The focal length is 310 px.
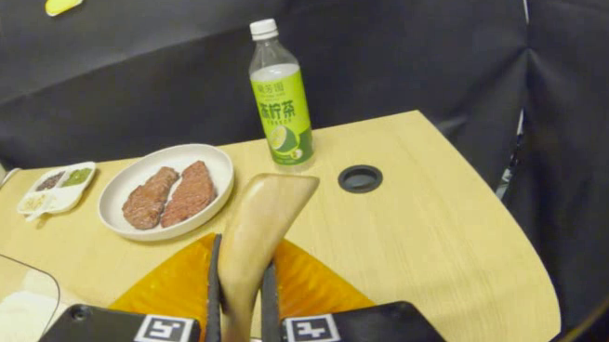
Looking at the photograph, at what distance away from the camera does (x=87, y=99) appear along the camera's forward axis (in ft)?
1.703

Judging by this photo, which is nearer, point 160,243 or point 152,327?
point 152,327

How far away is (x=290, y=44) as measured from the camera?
515 millimetres

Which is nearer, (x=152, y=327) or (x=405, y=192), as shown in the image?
(x=152, y=327)

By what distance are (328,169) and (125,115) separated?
0.466 m

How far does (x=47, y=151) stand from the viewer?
0.569m

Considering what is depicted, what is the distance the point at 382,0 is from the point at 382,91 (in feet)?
0.709

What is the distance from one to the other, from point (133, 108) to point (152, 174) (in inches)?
9.51

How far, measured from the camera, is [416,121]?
0.458 metres

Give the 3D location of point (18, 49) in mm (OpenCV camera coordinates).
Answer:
(-658, -295, 399)

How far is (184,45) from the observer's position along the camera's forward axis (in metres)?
0.485

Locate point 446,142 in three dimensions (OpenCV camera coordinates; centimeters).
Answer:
(20.5, -3.5, 39.3)

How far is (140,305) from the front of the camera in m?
0.082

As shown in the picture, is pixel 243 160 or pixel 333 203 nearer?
pixel 333 203

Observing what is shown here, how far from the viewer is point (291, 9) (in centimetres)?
47.1

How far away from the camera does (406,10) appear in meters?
0.497

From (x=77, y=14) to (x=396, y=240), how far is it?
714 millimetres

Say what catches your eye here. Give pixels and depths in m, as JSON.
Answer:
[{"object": "green-labelled bottle", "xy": [281, 99], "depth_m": 0.336}, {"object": "small divided dish", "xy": [58, 188], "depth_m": 0.407}, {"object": "wooden spoon", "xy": [265, 215], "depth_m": 0.115}]
